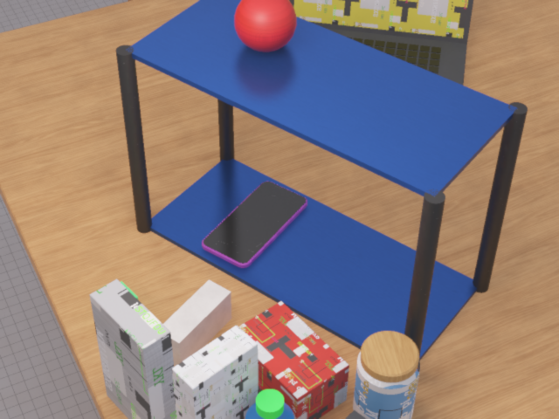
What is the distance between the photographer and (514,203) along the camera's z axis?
1492 mm

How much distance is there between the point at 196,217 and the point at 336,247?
20.1cm

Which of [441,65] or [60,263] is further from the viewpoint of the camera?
[441,65]

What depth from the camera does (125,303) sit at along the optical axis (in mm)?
1107

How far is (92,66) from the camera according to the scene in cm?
172.5

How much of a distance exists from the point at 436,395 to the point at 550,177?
44.9cm

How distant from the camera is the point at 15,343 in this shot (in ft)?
6.92

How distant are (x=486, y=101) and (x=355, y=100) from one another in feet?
0.49

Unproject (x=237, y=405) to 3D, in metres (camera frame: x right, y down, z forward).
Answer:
(-0.046, 0.212, 1.125)

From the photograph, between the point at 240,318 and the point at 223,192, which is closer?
the point at 240,318

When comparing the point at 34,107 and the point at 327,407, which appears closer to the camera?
the point at 327,407

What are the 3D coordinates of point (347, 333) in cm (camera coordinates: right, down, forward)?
(8.5, 15.6, 130.4)

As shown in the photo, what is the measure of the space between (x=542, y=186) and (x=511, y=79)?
0.26m

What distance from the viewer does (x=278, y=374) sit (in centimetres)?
118.2

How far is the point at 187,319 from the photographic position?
4.140 ft

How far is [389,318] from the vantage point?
1.32 meters

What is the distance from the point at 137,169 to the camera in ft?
4.46
